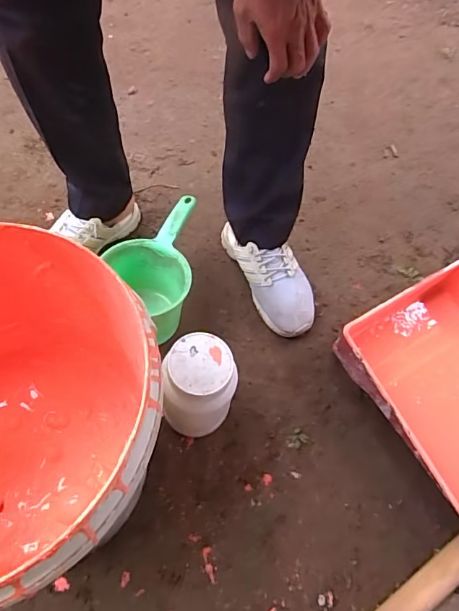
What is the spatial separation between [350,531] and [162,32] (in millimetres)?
1216

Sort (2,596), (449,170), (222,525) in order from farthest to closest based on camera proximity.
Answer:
(449,170)
(222,525)
(2,596)

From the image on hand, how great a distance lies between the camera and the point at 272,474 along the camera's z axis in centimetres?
67.2

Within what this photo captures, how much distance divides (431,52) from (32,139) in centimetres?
113.0

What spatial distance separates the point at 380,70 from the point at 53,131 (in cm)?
96.7

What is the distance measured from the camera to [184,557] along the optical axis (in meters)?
0.617

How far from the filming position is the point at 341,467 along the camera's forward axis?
699 millimetres

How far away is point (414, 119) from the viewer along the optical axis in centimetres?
112.3

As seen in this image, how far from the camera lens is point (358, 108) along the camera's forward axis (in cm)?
109.6

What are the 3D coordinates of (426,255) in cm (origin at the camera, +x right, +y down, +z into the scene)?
(38.1, -10.0, 89.5)

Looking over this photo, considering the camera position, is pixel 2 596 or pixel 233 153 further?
pixel 233 153

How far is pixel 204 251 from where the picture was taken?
83.7cm

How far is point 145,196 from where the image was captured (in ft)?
2.967

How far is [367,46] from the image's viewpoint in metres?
1.241

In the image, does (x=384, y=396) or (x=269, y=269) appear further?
(x=269, y=269)

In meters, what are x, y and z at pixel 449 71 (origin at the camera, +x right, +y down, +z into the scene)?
(0.614, -0.660, 1.257)

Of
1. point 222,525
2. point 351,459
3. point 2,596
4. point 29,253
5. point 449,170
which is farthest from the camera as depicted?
point 449,170

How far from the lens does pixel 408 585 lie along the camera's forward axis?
0.636m

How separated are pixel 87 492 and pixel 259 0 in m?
0.585

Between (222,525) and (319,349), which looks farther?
(319,349)

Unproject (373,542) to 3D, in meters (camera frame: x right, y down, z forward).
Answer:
(0.199, 0.328, 0.672)

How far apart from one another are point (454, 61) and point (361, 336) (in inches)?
39.36

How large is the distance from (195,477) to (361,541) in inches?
9.73
